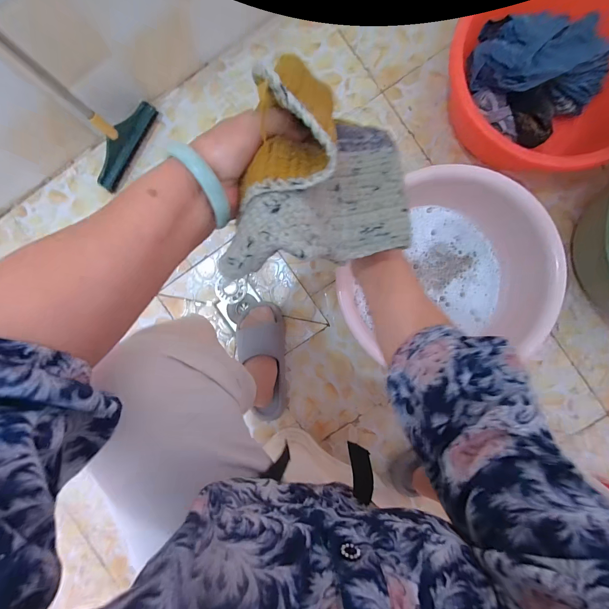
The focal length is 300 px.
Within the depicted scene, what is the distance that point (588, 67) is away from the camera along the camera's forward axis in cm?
56.8

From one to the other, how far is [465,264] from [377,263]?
1.281ft

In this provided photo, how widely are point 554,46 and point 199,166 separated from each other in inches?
27.23

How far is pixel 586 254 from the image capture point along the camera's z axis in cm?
66.0

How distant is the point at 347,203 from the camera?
0.999 feet

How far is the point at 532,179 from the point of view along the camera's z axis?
70.3 cm

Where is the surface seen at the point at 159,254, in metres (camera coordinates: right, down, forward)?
(-0.113, -0.038, 0.231)

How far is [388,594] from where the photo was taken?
0.496 ft

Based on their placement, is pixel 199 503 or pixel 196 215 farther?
pixel 196 215

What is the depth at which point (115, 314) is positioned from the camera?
21.5 cm

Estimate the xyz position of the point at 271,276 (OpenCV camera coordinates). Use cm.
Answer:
(-8.1, -6.8, 72.5)

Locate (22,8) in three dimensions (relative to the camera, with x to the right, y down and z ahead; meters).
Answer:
(-0.446, -0.468, 0.474)

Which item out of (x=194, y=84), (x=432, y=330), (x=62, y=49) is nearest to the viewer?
(x=432, y=330)

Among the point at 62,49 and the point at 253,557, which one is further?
the point at 62,49

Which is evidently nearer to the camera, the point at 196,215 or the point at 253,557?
the point at 253,557

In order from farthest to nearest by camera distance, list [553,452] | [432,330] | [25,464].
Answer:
[432,330] → [553,452] → [25,464]

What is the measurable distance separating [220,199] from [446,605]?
0.30 meters

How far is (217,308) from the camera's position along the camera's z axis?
72.5 cm

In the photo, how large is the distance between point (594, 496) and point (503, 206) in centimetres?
54.3

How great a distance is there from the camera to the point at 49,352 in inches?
6.84

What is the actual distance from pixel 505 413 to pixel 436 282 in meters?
0.46

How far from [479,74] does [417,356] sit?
25.63 inches

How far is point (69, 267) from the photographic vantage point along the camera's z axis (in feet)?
0.62
